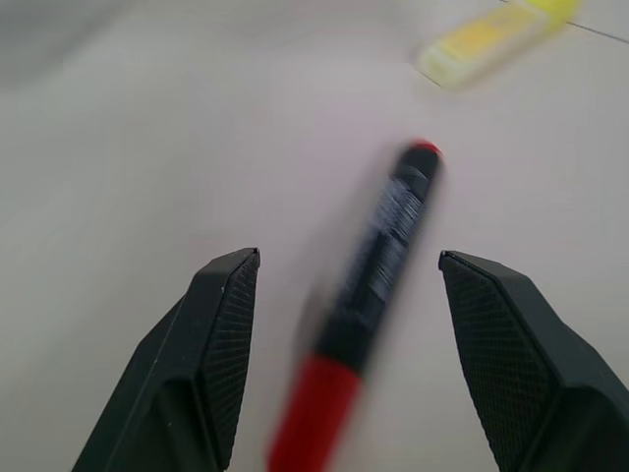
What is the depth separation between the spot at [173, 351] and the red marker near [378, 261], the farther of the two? 69 millimetres
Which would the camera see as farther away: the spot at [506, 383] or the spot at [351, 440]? The spot at [351, 440]
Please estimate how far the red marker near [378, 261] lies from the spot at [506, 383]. 64 millimetres
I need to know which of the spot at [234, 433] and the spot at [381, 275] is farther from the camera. The spot at [381, 275]
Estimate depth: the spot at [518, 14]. 211 millimetres
